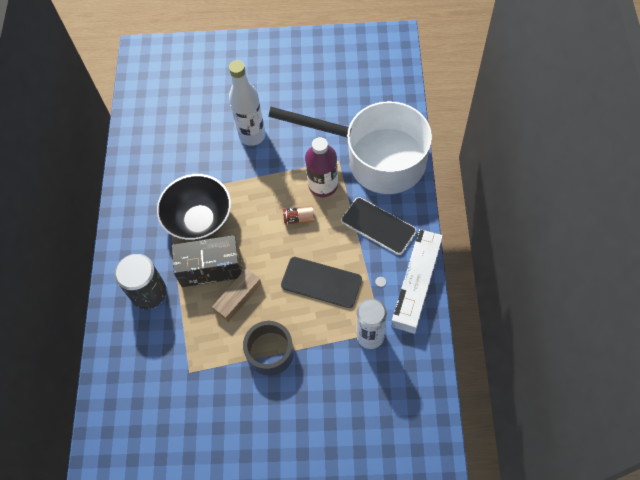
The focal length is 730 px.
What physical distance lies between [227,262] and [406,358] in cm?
38.6

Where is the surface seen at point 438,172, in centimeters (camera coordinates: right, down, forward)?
(37.2, -21.2, 228.9)

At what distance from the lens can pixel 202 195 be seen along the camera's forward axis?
153.4 centimetres

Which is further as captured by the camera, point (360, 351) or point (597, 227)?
point (360, 351)

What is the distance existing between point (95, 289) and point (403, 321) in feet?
2.030

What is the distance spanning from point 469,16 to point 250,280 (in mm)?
1574

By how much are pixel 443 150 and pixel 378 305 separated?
3.791 ft

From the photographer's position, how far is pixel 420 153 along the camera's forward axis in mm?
1566

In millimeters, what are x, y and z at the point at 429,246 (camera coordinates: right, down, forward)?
(215, 13, 1431)

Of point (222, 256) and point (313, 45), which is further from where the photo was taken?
point (313, 45)

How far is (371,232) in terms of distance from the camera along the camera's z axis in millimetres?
1483

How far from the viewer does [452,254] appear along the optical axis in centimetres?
216.3

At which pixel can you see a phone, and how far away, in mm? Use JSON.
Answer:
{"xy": [378, 226], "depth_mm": 1488}

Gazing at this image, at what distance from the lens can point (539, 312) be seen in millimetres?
1434

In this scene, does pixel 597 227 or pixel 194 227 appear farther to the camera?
pixel 194 227

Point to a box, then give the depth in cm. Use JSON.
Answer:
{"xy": [416, 281], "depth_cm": 140.0}

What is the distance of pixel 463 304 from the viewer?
209.3cm

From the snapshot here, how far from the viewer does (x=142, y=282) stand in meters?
1.347

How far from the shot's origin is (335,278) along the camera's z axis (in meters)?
1.442
